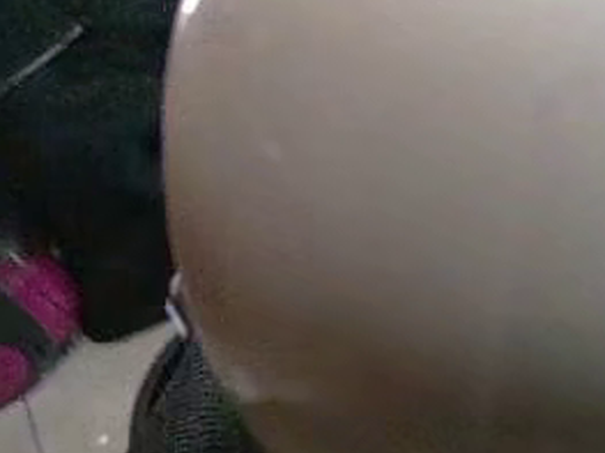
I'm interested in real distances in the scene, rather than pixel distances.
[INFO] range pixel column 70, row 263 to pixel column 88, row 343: 12 centimeters
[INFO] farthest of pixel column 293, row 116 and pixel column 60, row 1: pixel column 60, row 1
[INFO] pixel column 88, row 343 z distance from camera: 104 centimeters
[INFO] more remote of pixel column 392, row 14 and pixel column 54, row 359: pixel column 54, row 359
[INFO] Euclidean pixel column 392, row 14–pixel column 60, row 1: 93 centimeters
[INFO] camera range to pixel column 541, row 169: 5 centimeters
